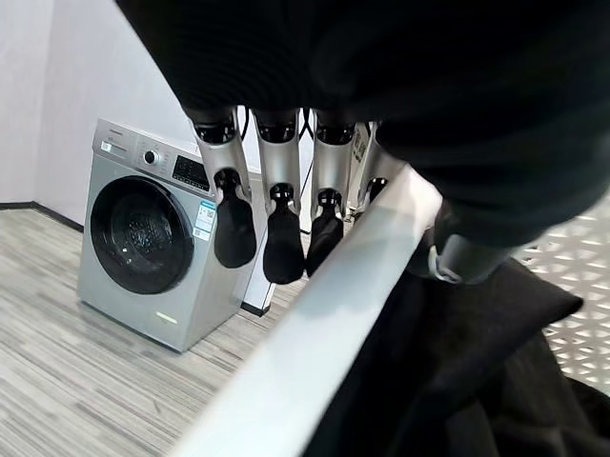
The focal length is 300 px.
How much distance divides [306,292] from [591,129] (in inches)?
2.98

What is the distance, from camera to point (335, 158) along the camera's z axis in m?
0.121

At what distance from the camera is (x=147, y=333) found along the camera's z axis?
107.8cm

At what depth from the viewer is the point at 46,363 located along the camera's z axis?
2.942ft

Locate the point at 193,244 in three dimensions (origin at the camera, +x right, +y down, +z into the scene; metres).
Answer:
(-0.386, -0.003, 0.980)

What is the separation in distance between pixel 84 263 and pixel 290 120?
1298mm

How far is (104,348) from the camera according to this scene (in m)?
1.020

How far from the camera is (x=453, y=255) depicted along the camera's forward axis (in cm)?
9.3

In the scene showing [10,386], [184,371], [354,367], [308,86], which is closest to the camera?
[308,86]

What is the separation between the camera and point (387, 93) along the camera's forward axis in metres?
0.058

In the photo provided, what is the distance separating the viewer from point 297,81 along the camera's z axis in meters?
0.066

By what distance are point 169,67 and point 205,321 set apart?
3.977ft

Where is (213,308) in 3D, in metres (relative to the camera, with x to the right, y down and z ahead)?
(-0.385, 0.254, 1.179)

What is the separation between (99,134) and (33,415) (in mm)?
850

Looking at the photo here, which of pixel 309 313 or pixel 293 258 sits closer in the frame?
pixel 309 313

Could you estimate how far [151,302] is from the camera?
1.054 metres

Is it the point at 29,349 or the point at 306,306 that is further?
the point at 29,349

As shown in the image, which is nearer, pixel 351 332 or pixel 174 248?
pixel 351 332

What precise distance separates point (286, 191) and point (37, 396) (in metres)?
1.076

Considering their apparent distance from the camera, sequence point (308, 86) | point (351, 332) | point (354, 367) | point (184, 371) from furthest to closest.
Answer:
point (184, 371)
point (354, 367)
point (351, 332)
point (308, 86)

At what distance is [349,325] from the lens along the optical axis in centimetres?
8.9

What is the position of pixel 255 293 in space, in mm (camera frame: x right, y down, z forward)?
(-272, 246, 1492)

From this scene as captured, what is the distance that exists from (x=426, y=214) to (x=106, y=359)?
1194 millimetres
